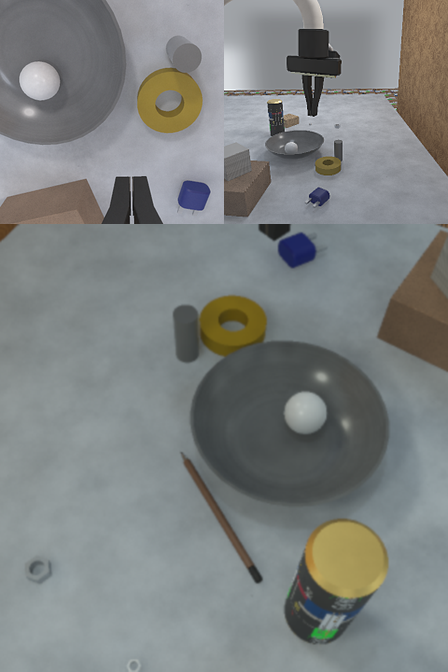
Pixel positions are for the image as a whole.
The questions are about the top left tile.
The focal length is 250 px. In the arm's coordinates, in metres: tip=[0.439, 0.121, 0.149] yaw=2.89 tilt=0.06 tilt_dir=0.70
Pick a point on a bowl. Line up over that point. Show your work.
Bowl: at (52, 40)
Spot straight below the gripper: (134, 103)
Error right in the image ≈ -0.087 m
Error up in the image ≈ 0.072 m
Image right, in the arm's axes = (cos(yaw), sin(yaw)) = (cos(2.89), sin(2.89)) = (-0.969, 0.249)
Image up, in the arm's axes = (-sin(yaw), cos(yaw)) = (-0.249, -0.969)
Move = error right × image right + error up × image up = -0.087 × (-0.969, 0.249) + 0.072 × (-0.249, -0.969) = (0.066, -0.091) m
Target = tip + move = (0.439, 0.121) + (0.066, -0.091) = (0.505, 0.030) m
Distance to move = √(0.066² + (-0.091)²) = 0.112 m
Lined up already (within 0.02 m)? 0.112 ≥ 0.02, so no
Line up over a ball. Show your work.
Ball: at (39, 81)
Spot straight below the gripper: (134, 103)
Error right in the image ≈ -0.092 m
Error up in the image ≈ 0.039 m
Image right, in the arm's axes = (cos(yaw), sin(yaw)) = (cos(2.89), sin(2.89)) = (-0.969, 0.249)
Image up, in the arm's axes = (-sin(yaw), cos(yaw)) = (-0.249, -0.969)
Move = error right × image right + error up × image up = -0.092 × (-0.969, 0.249) + 0.039 × (-0.249, -0.969) = (0.079, -0.061) m
Target = tip + move = (0.439, 0.121) + (0.079, -0.061) = (0.518, 0.060) m
Distance to move = √(0.079² + (-0.061)²) = 0.100 m
Lined up already (within 0.02 m)? 0.100 ≥ 0.02, so no
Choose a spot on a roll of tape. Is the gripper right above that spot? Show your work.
Roll of tape: at (175, 115)
Spot straight below the gripper: (134, 103)
Error right in the image ≈ 0.045 m
Error up in the image ≈ -0.008 m
Image right, in the arm's axes = (cos(yaw), sin(yaw)) = (cos(2.89), sin(2.89)) = (-0.969, 0.249)
Image up, in the arm's axes = (-sin(yaw), cos(yaw)) = (-0.249, -0.969)
Move = error right × image right + error up × image up = 0.045 × (-0.969, 0.249) + (-0.008) × (-0.249, -0.969) = (-0.042, 0.019) m
Target = tip + move = (0.439, 0.121) + (-0.042, 0.019) = (0.397, 0.140) m
Distance to move = √((-0.042)² + 0.019²) = 0.046 m
Lined up (within 0.02 m)? 0.046 ≥ 0.02, so no
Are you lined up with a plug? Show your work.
Plug: at (192, 196)
Spot straight below the gripper: (134, 103)
Error right in the image ≈ 0.075 m
Error up in the image ≈ -0.120 m
Image right, in the arm's axes = (cos(yaw), sin(yaw)) = (cos(2.89), sin(2.89)) = (-0.969, 0.249)
Image up, in the arm's axes = (-sin(yaw), cos(yaw)) = (-0.249, -0.969)
Move = error right × image right + error up × image up = 0.075 × (-0.969, 0.249) + (-0.120) × (-0.249, -0.969) = (-0.043, 0.135) m
Target = tip + move = (0.439, 0.121) + (-0.043, 0.135) = (0.396, 0.256) m
Distance to move = √((-0.043)² + 0.135²) = 0.142 m
Lined up (within 0.02 m)? 0.142 ≥ 0.02, so no
